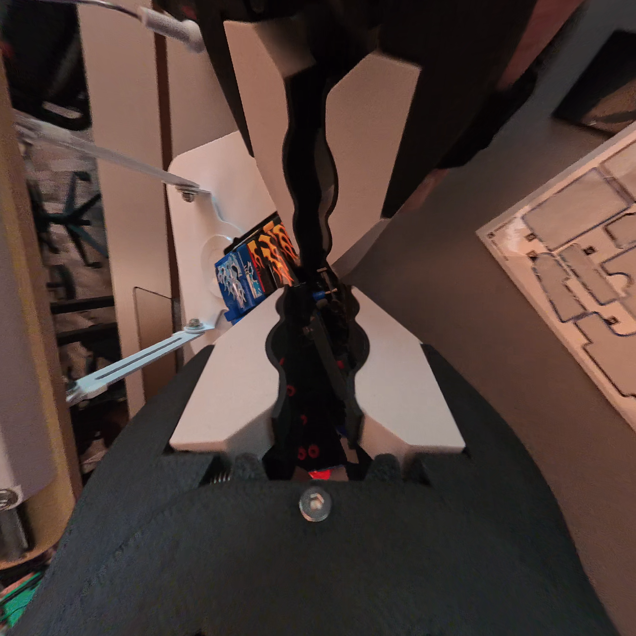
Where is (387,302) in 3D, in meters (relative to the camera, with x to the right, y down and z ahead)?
(0.050, -0.011, 0.192)

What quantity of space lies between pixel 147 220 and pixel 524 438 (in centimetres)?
42.6

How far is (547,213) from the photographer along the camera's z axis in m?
0.14

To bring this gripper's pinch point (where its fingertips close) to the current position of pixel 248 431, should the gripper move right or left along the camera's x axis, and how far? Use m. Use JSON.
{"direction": "left", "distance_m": 0.017}

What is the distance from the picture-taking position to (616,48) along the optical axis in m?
0.12

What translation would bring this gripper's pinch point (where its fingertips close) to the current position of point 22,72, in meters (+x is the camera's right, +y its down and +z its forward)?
(-0.807, -0.654, 0.576)

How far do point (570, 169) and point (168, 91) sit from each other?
343 mm

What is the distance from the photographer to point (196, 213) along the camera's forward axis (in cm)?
27.3

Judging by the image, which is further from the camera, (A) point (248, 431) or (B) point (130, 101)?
(B) point (130, 101)

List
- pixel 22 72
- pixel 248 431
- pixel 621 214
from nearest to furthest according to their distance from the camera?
pixel 248 431 → pixel 621 214 → pixel 22 72

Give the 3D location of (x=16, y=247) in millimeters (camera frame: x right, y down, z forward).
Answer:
(-127, -30, 112)

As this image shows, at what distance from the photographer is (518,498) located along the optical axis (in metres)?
0.05

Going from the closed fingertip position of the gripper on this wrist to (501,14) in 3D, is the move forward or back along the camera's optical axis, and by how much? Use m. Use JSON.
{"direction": "back", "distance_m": 0.107}

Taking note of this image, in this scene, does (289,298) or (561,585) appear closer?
(561,585)

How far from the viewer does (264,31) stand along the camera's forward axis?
0.07 m

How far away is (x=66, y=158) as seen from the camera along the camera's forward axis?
6.645 ft

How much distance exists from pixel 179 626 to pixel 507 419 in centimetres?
18.9

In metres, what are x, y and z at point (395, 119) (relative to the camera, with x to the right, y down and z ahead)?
(0.019, -0.049, 0.066)

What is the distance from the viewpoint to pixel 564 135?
0.13 m

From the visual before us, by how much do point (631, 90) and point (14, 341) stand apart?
11.35 inches

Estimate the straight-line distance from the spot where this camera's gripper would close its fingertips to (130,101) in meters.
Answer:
0.35

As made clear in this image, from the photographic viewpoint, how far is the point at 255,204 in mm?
233

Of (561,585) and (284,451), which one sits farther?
(284,451)

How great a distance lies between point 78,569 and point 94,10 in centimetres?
51.8

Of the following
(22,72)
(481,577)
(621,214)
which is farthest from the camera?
(22,72)

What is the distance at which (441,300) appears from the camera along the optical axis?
0.17 m

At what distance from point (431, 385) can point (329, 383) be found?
0.244ft
